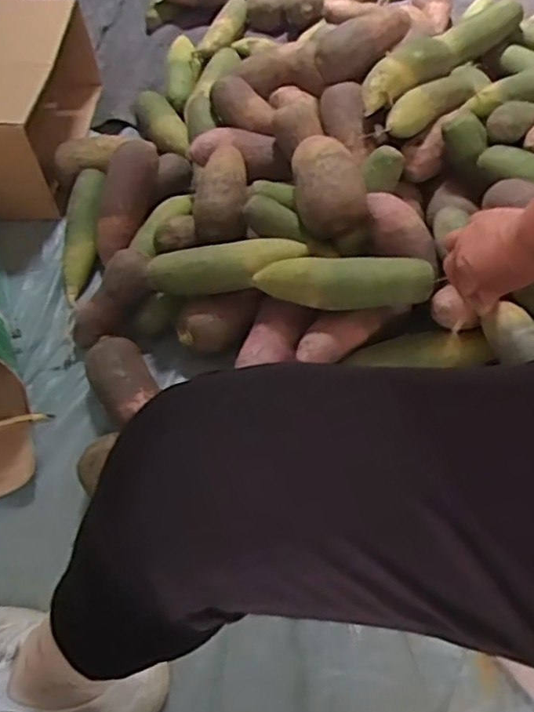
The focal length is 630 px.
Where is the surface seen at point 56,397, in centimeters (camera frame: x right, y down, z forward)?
(-26.3, 5.1, 78.4)

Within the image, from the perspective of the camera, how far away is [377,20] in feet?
2.984

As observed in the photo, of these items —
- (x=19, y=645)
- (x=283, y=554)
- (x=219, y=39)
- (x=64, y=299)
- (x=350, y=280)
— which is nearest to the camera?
(x=283, y=554)

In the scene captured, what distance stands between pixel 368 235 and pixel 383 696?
512 millimetres

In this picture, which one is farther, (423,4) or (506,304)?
(423,4)

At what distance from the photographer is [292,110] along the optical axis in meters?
0.877

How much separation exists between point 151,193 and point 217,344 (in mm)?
279

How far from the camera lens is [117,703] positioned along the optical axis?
546 millimetres

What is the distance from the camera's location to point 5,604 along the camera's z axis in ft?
2.118

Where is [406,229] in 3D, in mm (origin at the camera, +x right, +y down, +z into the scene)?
(174, -158, 777)

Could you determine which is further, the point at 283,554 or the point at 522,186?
the point at 522,186

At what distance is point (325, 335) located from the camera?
0.724 m

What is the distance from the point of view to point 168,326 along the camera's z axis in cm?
81.7

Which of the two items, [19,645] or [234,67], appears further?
[234,67]

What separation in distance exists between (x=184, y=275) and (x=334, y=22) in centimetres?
65.4

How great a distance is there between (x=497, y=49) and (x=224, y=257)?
24.80 inches

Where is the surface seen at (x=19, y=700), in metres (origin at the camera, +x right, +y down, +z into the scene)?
(-0.203, 0.281, 0.520)

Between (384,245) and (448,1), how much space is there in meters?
0.746

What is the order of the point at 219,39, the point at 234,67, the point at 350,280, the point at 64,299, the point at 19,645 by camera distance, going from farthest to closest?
the point at 219,39 → the point at 234,67 → the point at 64,299 → the point at 350,280 → the point at 19,645

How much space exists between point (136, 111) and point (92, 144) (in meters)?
0.178

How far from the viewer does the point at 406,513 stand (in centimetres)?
28.6

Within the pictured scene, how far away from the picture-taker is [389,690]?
58.1 centimetres

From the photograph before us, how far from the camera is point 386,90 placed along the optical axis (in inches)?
32.84
